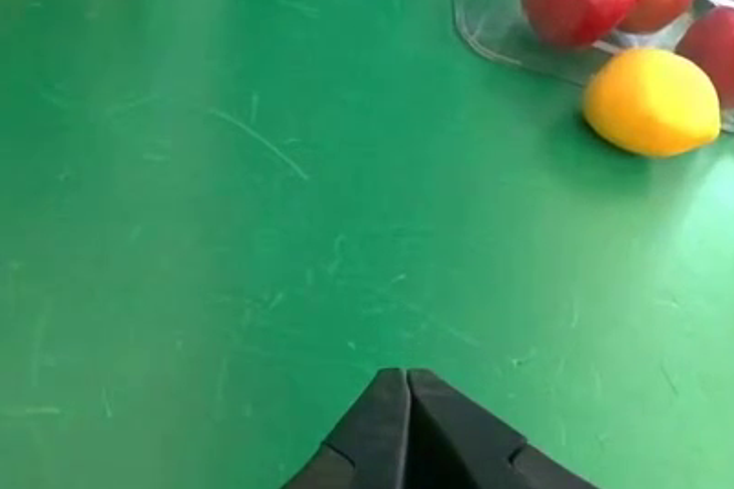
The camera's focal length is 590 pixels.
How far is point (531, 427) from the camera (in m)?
0.244
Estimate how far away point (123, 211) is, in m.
0.236
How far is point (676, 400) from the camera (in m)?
0.277
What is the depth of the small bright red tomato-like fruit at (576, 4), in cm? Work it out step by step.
Actual size ≈ 6.5 cm
Edges: (522, 4), (632, 4)
Apparent size = 632 - 522 = 110 px
Depth = focal length × actual size / apparent size = 590 × 6.5 / 110 = 34.9 cm
